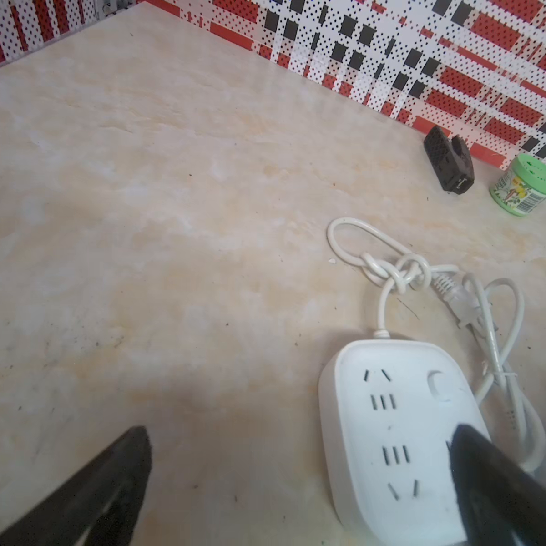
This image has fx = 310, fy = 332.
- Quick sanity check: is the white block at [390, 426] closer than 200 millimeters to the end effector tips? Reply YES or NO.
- YES
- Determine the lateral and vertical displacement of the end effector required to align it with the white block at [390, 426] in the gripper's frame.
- 51 millimeters to the right; 60 millimeters down
